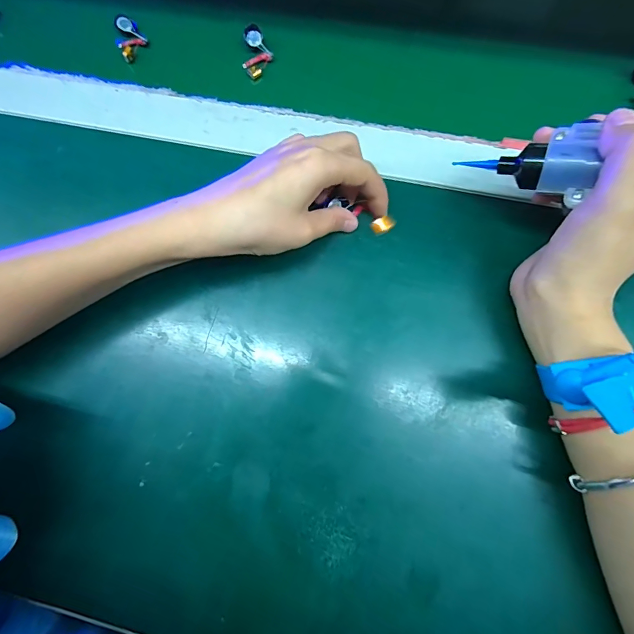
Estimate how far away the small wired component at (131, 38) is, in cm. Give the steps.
Opposite edges: (119, 14), (143, 48)
True size ≈ 3.6 cm
Size in the image = √((143 - 119)² + (48 - 14)²) = 42 px
Focal length ≈ 370 px
Depth = focal length · true size / size in the image = 370 · 3.6 / 42 = 31.7 cm
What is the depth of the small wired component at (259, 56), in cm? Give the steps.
Opposite edges: (255, 24), (254, 81)
True size ≈ 4.7 cm
Size in the image = √((255 - 254)² + (81 - 24)²) = 57 px
Depth = focal length · true size / size in the image = 370 · 4.7 / 57 = 30.5 cm
